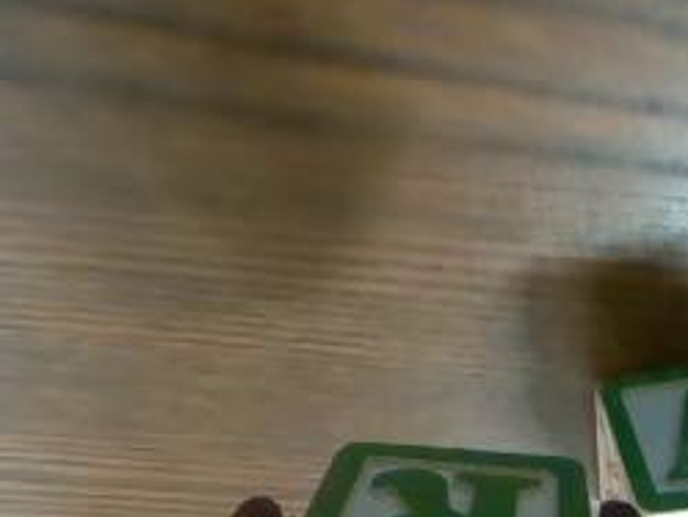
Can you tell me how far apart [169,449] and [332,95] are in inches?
2.71

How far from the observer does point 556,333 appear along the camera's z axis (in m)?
0.142

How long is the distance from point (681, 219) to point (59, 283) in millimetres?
94

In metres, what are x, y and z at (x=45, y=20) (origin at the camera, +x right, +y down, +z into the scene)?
(-0.038, -0.031, 0.119)

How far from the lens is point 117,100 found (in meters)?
0.124

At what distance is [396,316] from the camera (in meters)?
0.141

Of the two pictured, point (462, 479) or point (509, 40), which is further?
point (509, 40)

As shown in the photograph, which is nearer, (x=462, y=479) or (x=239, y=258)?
(x=462, y=479)

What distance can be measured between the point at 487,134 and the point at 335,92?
22 millimetres

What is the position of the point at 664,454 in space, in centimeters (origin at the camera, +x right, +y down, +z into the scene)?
(4.7, 2.9, 12.8)

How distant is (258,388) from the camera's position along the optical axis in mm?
148

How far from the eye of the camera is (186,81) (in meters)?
0.122

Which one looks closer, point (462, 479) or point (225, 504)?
point (462, 479)

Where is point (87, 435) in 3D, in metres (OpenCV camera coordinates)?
(-0.042, 0.029, 0.154)

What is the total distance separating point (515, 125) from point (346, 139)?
2.4cm

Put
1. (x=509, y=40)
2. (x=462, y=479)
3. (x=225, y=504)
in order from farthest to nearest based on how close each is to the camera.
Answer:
1. (x=225, y=504)
2. (x=509, y=40)
3. (x=462, y=479)

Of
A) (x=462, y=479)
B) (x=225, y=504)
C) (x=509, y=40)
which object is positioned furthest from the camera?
(x=225, y=504)

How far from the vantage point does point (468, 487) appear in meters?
0.095

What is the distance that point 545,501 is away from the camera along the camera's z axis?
0.302 ft

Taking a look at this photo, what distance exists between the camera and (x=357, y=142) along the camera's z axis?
126 mm

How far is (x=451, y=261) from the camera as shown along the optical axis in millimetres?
136
